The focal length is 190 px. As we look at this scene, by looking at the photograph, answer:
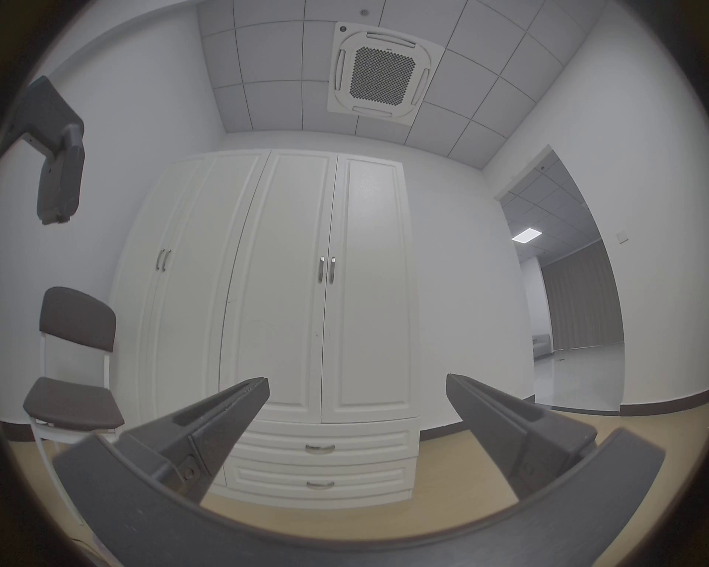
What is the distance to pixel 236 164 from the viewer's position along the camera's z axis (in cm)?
86.7

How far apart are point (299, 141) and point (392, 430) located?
98.47 inches

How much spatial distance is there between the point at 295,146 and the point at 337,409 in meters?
2.25

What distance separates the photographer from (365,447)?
59.8cm

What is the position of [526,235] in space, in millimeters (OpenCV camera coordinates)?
(3859, -1089, 3296)

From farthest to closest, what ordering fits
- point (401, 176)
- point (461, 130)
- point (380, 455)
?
point (461, 130)
point (401, 176)
point (380, 455)

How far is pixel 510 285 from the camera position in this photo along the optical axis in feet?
5.33

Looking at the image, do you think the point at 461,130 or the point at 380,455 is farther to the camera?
the point at 461,130

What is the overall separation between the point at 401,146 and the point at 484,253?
1559 mm

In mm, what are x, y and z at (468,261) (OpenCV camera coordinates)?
(1057, -204, 1596)

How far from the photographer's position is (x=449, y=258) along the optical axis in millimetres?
1565

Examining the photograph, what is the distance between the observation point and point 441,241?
5.267 ft

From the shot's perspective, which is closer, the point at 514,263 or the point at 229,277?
the point at 229,277

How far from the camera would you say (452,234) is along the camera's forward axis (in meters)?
1.66

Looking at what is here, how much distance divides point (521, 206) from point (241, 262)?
13.491ft

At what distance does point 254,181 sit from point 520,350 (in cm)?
250.5

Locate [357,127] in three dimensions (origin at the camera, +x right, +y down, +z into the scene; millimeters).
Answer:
(41, -1762, 1791)

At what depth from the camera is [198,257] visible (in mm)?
700

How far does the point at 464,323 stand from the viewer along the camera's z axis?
140.9 cm

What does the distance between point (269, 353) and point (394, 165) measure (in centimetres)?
117.1

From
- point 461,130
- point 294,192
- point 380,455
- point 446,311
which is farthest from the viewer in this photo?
point 461,130

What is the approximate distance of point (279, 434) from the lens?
1.857 ft

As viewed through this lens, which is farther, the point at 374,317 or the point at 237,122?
the point at 237,122
